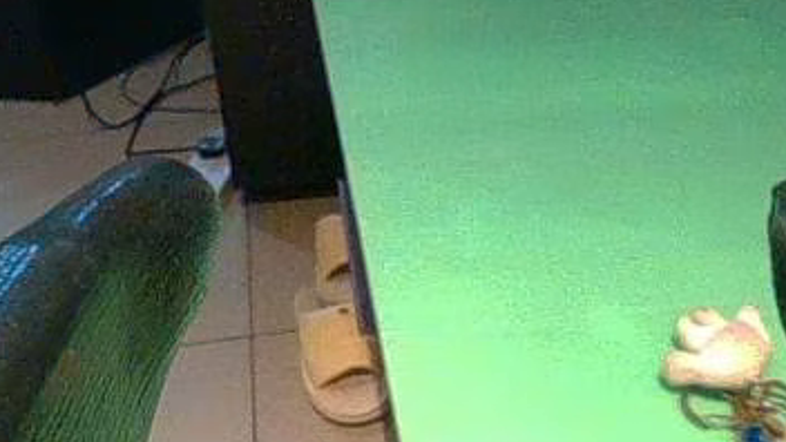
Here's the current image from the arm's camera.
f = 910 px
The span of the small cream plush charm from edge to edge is 3.6cm.
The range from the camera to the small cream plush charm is 37.0cm.
